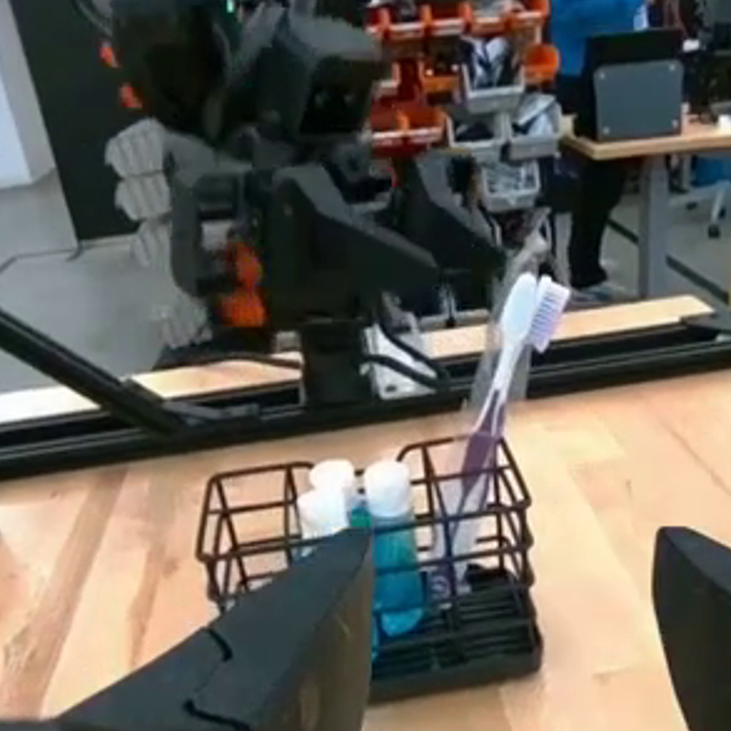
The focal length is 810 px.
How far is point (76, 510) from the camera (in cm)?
58.3
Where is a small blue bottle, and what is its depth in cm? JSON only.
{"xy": [400, 592], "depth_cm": 39.1}
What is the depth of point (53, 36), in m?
3.876
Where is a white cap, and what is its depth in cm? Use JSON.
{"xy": [385, 475], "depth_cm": 39.0}
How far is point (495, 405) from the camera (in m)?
0.382
